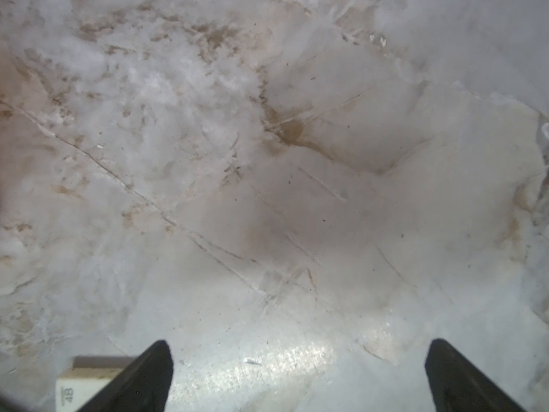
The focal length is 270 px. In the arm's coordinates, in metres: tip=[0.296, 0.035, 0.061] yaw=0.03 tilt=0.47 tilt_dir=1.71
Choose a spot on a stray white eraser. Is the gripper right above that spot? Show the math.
Stray white eraser: at (82, 381)
Going straight down, the gripper lands at: (307, 304)
Error right in the picture ≈ -0.116 m
Error up in the picture ≈ -0.037 m
Picture right, in the arm's axes = (cos(yaw), sin(yaw)) = (cos(0.03), sin(0.03)) = (1.000, 0.030)
Picture up, in the arm's axes = (-sin(yaw), cos(yaw)) = (-0.030, 1.000)
Move = error right · picture right + error up · picture up = -0.116 · (1.000, 0.030) + (-0.037) · (-0.030, 1.000) = (-0.115, -0.040) m
Goal = tip + move = (0.296, 0.035) + (-0.115, -0.040) = (0.181, -0.005) m
Length of the move = √((-0.115)² + (-0.040)²) = 0.122 m
Lined up (within 0.02 m)? 0.122 ≥ 0.02, so no
